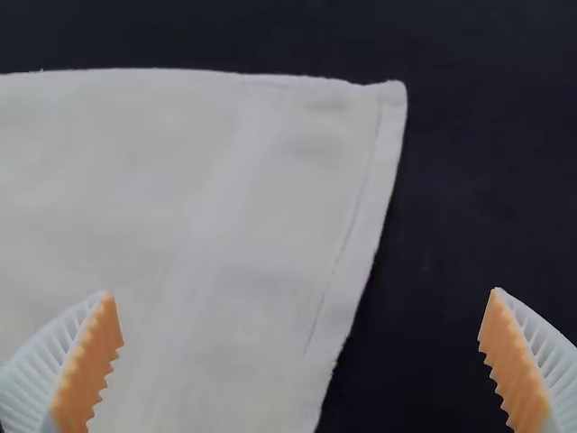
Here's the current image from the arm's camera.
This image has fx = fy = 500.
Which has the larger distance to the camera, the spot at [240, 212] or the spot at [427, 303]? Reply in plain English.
Of the spot at [240, 212] and the spot at [427, 303], the one sitting further away is the spot at [240, 212].

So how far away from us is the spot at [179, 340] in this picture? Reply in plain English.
From where the picture was taken, the spot at [179, 340] is about 20.9 centimetres away.

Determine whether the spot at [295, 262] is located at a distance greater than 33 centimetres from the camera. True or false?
False

